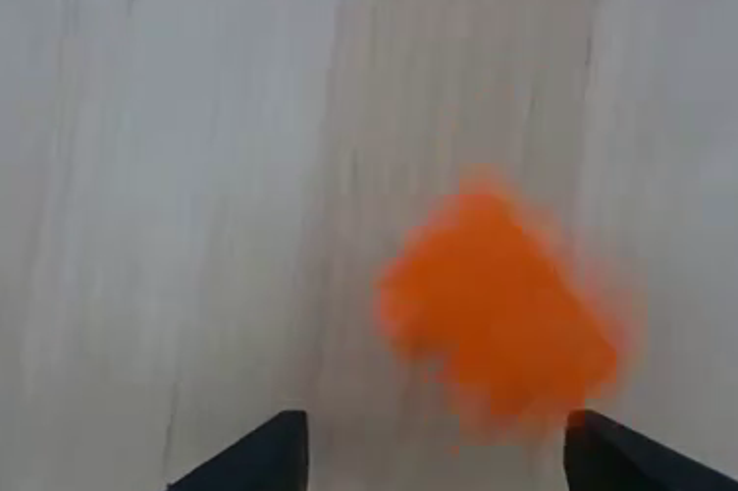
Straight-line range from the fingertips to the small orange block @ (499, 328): 25 mm.
